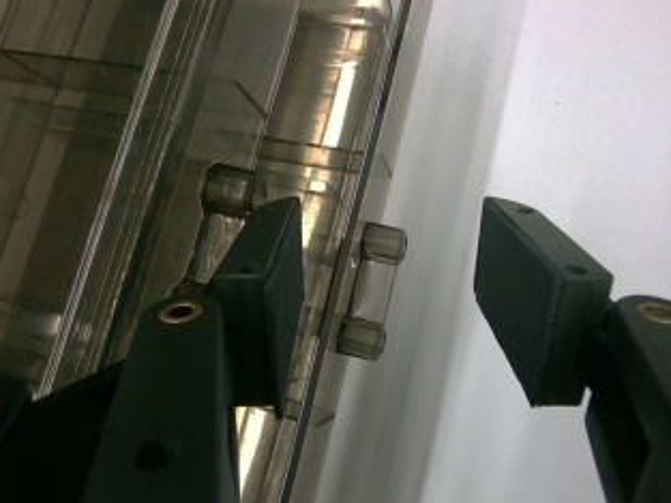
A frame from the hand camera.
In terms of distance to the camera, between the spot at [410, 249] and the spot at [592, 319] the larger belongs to the spot at [410, 249].
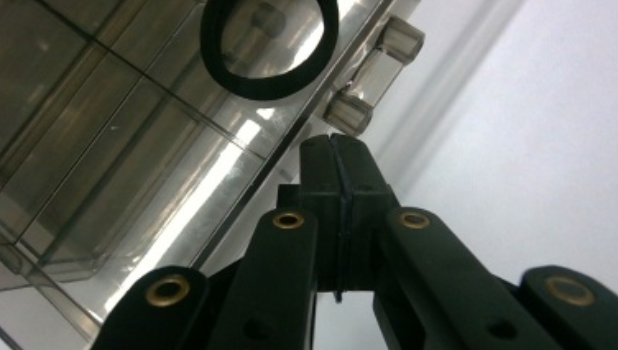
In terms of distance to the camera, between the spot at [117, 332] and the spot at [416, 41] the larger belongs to the spot at [416, 41].
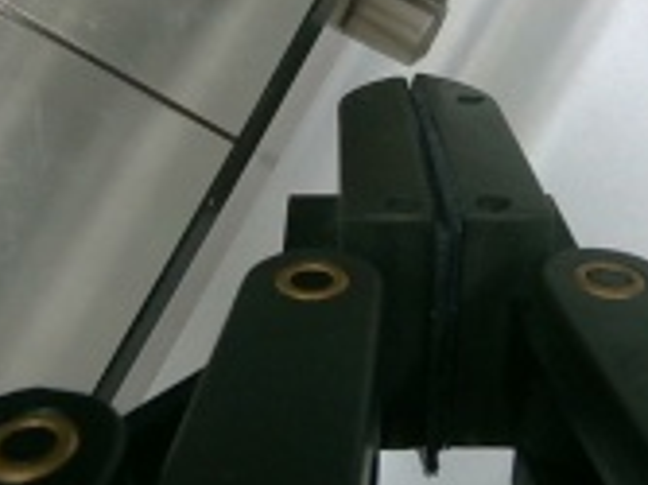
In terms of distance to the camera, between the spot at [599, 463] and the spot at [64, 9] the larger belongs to the spot at [64, 9].
